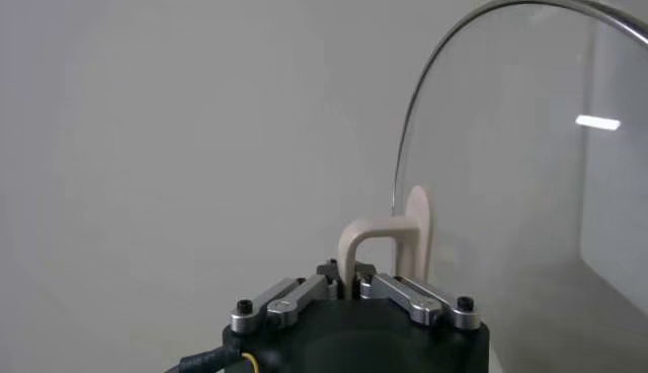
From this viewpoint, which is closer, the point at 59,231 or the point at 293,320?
the point at 293,320

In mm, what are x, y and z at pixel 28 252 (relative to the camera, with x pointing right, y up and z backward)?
(-668, -137, -748)

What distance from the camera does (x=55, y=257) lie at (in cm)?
74.5

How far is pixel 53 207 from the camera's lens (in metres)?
0.708

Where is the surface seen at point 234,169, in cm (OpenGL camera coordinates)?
(-16.9, 4.2, -62.8)

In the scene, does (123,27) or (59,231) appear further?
(59,231)

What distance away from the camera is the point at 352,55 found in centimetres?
54.4

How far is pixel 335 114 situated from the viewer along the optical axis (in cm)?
57.5

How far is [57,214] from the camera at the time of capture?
28.01 inches

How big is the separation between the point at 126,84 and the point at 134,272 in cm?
39.3

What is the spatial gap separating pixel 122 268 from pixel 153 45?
47.0 cm

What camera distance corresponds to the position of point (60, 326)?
2.629 ft

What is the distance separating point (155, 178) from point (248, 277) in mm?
270

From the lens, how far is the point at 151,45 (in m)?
0.586

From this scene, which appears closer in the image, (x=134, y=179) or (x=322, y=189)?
(x=322, y=189)

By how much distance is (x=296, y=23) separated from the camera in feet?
1.781

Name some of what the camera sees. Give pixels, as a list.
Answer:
- glass (527, 172)

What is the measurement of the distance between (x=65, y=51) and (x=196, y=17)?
10.52 inches
